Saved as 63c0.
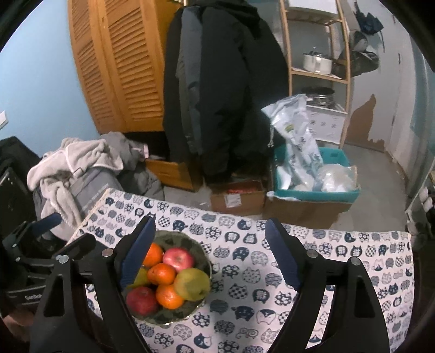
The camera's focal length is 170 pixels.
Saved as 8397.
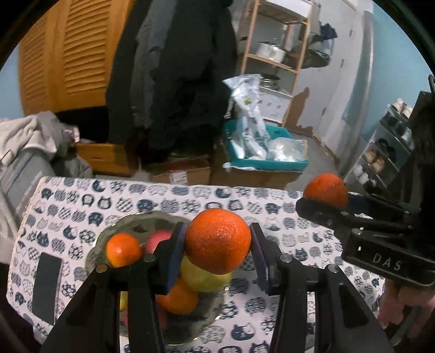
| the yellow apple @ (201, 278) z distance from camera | 192mm |
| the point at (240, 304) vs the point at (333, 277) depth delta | 170mm |
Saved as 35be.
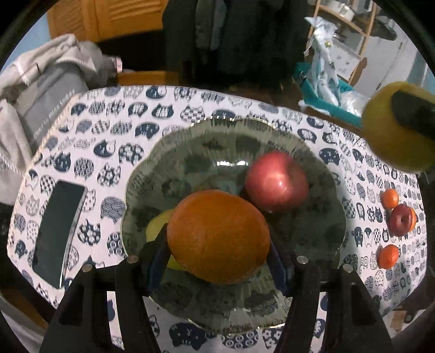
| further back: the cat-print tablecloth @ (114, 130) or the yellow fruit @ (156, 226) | the cat-print tablecloth |
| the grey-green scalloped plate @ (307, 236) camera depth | 184mm |
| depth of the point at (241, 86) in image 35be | 713mm |
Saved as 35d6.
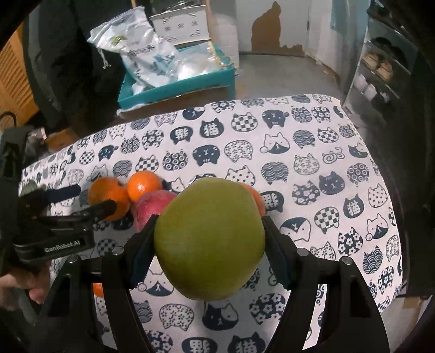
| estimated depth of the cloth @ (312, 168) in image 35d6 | 213mm |
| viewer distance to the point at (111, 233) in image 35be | 174mm |
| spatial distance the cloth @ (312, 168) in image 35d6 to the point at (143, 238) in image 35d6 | 232mm |
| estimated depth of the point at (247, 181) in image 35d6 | 224mm |
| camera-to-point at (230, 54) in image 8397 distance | 473mm |
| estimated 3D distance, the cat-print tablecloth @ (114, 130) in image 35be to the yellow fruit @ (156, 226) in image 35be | 197mm |
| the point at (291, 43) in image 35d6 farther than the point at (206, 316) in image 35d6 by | 941mm |
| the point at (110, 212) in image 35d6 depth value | 161mm |
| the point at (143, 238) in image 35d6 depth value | 85mm |
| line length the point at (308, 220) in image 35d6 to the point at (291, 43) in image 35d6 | 1718mm |
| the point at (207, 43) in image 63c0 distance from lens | 442mm |
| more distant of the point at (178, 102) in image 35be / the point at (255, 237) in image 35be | the point at (178, 102) in image 35be |
